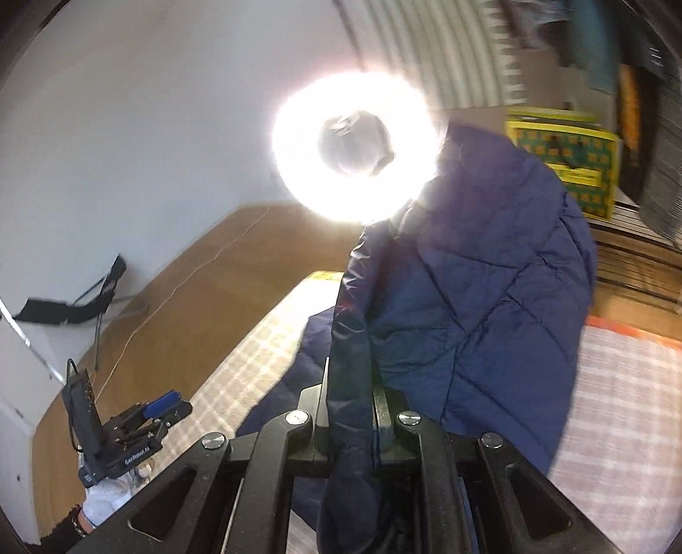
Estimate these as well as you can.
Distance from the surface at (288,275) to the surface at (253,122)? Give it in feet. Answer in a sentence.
The vector from the surface at (253,122) to the surface at (288,275) has a length of 4.4 feet.
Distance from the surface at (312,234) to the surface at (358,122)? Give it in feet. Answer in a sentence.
The vector from the surface at (358,122) to the surface at (312,234) has a length of 3.5 feet.
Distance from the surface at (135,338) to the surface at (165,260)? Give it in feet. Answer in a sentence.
The vector from the surface at (165,260) to the surface at (135,338) has a length of 3.3 feet.
